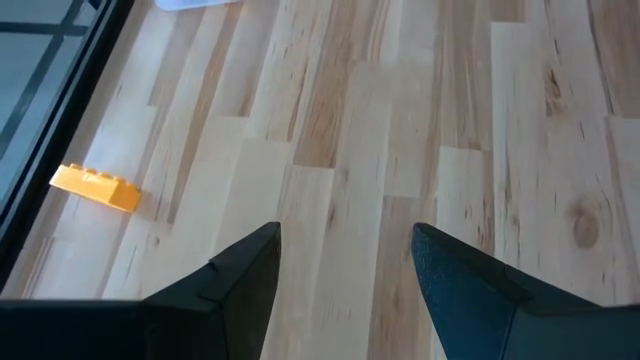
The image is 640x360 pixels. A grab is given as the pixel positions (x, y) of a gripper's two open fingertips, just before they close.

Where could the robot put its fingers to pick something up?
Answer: [[92, 213], [117, 167]]

